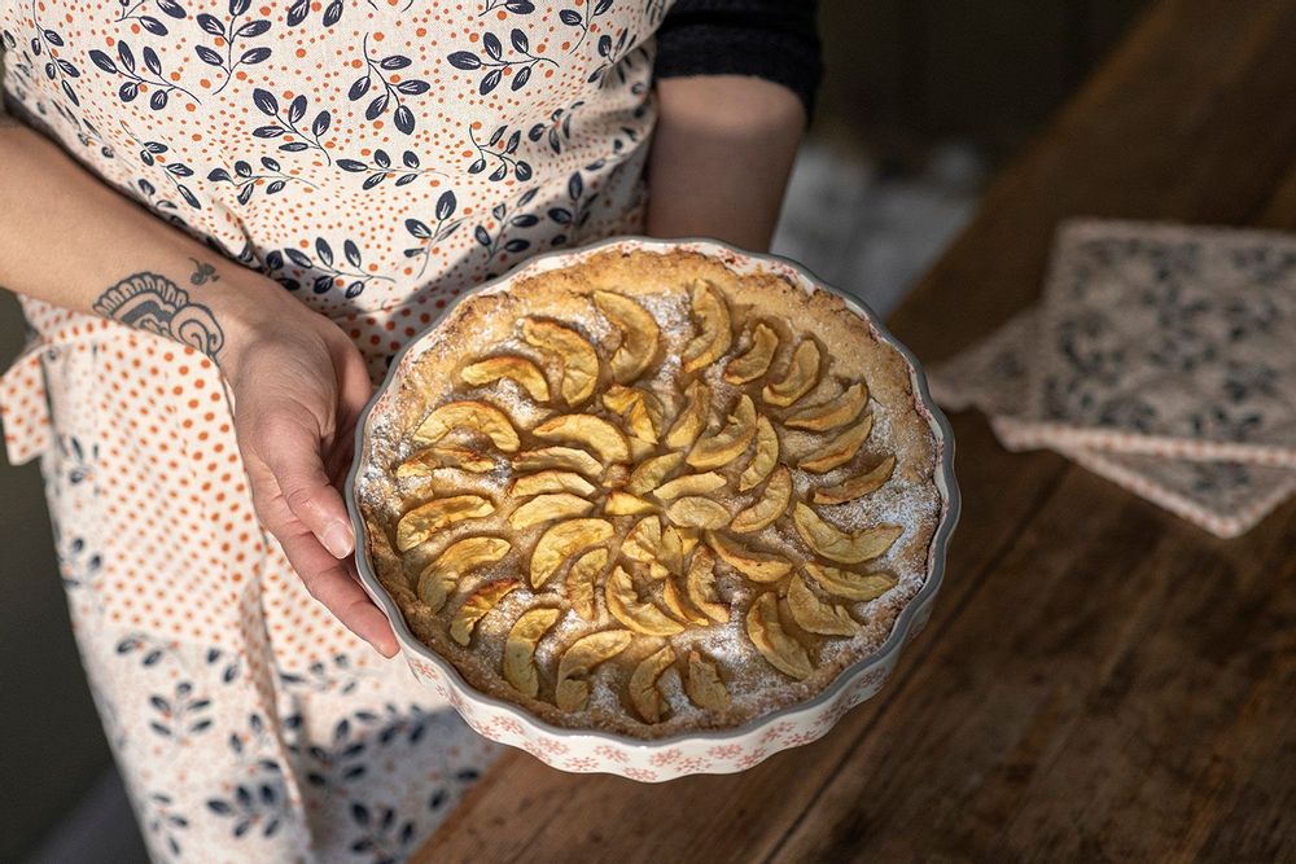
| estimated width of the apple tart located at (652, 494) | 270 mm |
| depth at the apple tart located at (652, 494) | 860 mm |
